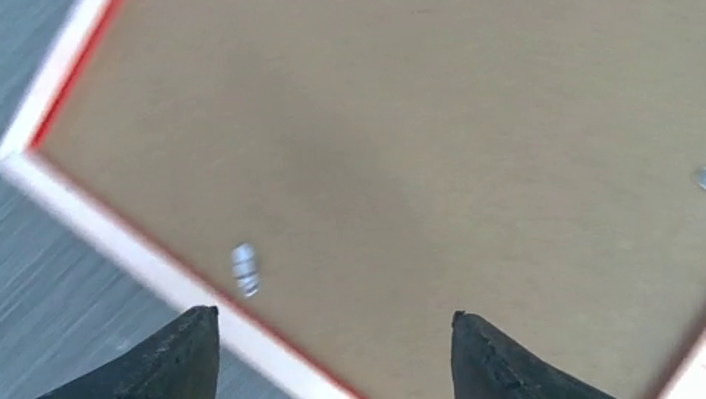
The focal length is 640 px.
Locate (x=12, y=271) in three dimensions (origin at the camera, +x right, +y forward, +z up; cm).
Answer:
(-18.9, 34.7, -4.0)

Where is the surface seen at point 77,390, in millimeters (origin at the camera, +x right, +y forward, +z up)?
(-41, 92, -28)

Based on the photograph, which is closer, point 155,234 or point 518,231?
point 518,231

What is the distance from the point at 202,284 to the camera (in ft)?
1.07

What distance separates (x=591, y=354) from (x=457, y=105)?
0.13 m

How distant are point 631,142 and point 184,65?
0.22 m

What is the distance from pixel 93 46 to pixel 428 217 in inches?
7.79

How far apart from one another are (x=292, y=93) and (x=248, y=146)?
35 millimetres

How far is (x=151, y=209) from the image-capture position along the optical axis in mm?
331

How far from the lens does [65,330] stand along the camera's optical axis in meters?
0.34

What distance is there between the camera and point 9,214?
346mm

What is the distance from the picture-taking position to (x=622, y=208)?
0.28 meters

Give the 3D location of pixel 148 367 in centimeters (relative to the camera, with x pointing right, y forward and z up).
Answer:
(-3.3, 10.1, -2.7)

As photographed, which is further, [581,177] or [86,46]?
[86,46]

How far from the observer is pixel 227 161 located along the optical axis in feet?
1.07

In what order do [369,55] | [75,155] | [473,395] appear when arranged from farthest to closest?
[75,155]
[369,55]
[473,395]

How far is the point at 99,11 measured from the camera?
341 millimetres

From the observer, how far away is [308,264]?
1.051ft

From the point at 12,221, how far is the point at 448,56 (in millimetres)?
249

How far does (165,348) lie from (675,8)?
0.842ft

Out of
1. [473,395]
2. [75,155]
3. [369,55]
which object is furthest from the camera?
[75,155]

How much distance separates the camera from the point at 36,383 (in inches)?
13.63

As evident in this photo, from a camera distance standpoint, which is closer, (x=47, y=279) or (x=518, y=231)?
(x=518, y=231)
